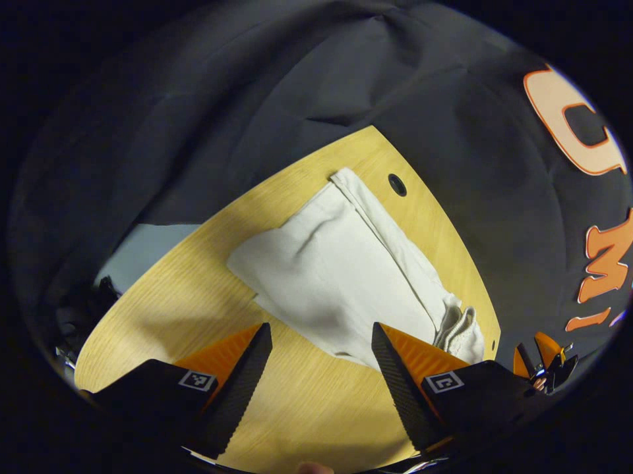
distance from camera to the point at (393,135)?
It's roughly 0.481 meters from the lens.
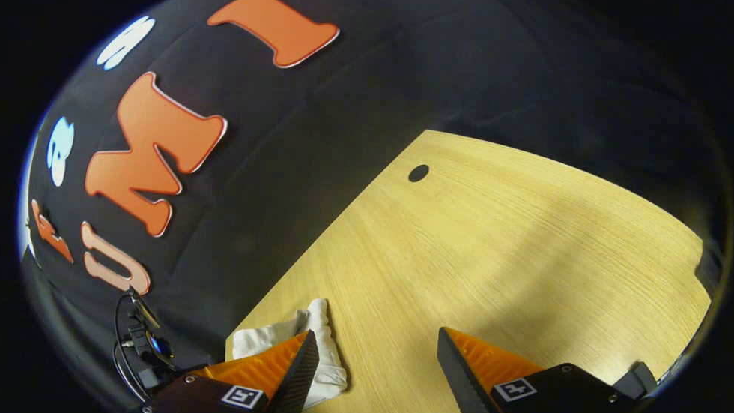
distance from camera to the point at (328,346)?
It's roughly 0.336 meters from the lens.
